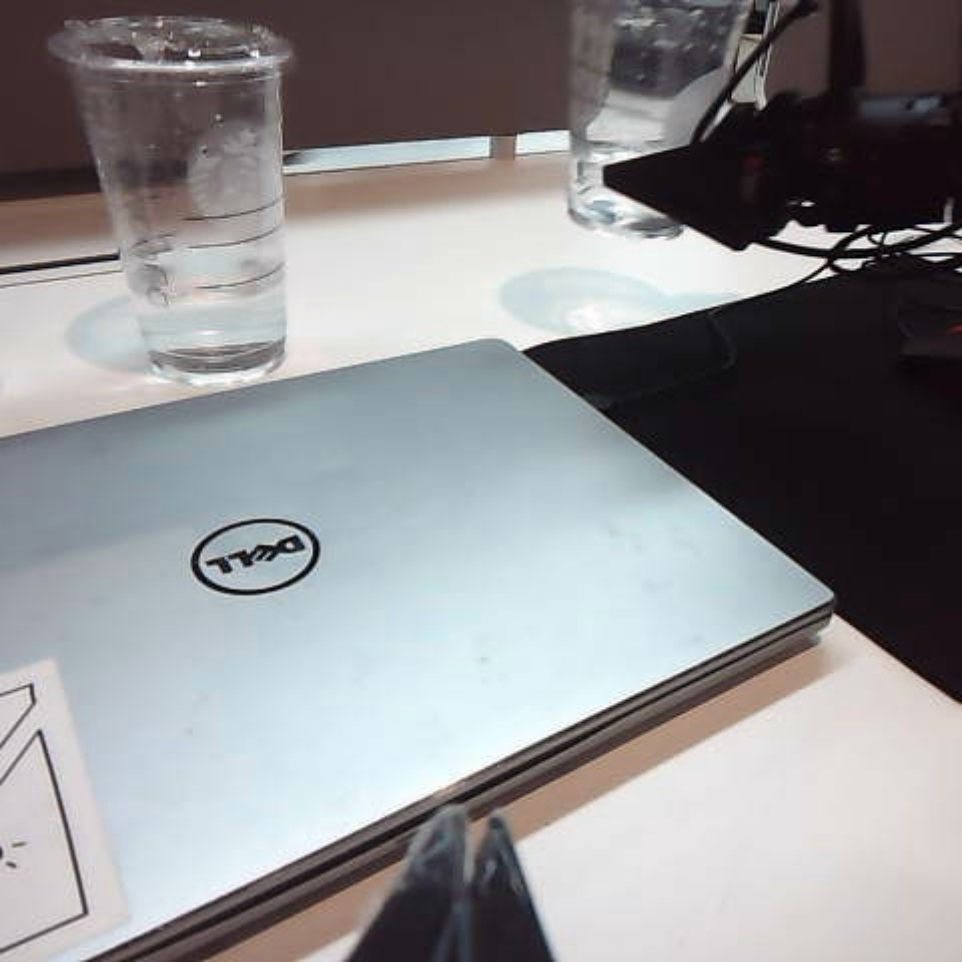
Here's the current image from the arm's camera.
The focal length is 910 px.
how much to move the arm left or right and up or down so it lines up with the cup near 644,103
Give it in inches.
Roughly 1.7 inches to the right and 1.2 inches up.
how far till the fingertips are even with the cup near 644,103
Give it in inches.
15.2 inches or so.
